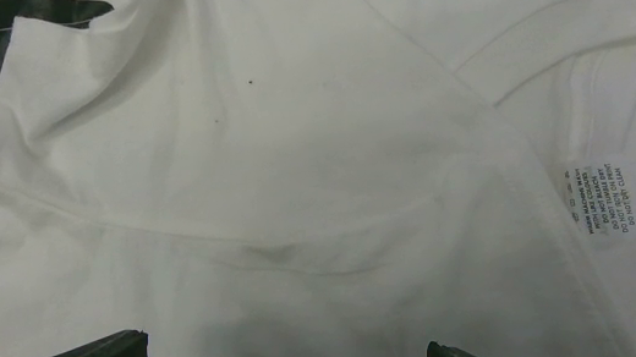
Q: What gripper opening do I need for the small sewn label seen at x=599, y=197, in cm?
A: ~2.4 cm
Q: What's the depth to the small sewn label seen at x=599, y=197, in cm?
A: ~18.1 cm
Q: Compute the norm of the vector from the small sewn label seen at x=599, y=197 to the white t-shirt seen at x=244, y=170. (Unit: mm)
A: ~137 mm
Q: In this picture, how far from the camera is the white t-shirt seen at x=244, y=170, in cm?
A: ~19.4 cm
